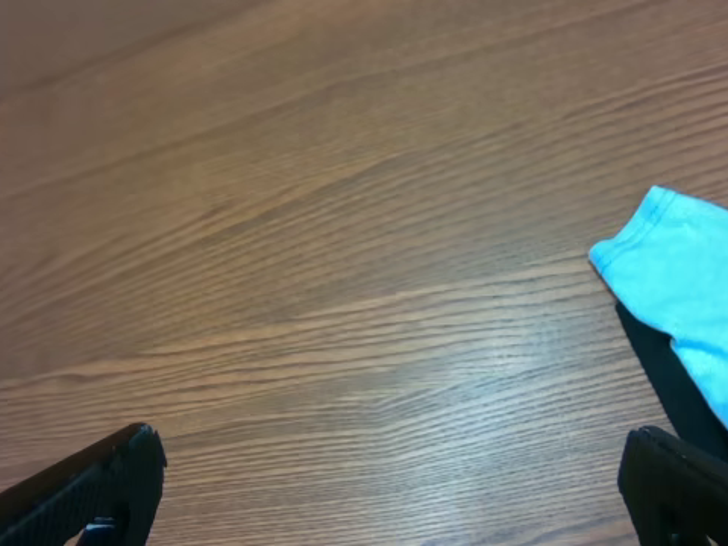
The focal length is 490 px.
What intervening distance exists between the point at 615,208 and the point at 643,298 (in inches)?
2.84

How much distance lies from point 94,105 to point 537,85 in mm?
475

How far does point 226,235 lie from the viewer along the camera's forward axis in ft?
1.42

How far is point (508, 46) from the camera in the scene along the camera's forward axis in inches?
16.53

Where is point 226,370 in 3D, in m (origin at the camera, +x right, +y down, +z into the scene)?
(-0.104, 0.075, 0.384)

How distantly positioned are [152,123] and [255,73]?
121 mm

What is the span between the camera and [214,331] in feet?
1.31

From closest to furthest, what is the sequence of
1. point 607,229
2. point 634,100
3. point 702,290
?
point 702,290
point 607,229
point 634,100

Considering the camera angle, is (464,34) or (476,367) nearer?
(476,367)

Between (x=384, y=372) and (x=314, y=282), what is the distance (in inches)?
3.65

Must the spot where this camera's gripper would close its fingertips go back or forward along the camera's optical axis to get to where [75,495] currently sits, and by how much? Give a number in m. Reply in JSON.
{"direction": "back", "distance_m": 0.022}

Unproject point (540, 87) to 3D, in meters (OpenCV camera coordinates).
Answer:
(0.145, -0.152, 0.394)

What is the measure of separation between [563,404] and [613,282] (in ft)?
0.28

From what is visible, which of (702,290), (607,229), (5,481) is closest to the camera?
(702,290)

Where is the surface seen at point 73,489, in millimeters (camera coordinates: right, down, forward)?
(-41, 31, 72)

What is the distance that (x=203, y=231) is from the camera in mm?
444

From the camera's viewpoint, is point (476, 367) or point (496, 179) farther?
point (496, 179)

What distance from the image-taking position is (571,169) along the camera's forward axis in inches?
14.10

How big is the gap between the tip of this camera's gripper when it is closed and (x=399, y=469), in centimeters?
24.2

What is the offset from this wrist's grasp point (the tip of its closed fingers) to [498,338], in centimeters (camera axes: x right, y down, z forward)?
(8.6, 1.0, 23.4)

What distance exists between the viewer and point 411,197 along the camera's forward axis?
0.39 metres

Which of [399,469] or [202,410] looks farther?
[202,410]

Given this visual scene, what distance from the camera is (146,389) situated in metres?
0.40

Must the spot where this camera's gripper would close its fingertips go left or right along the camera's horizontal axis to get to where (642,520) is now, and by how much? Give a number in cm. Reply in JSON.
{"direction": "right", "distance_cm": 4.5}

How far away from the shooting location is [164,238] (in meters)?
0.46

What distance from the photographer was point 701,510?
7.0 cm

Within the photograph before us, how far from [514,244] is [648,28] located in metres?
0.22
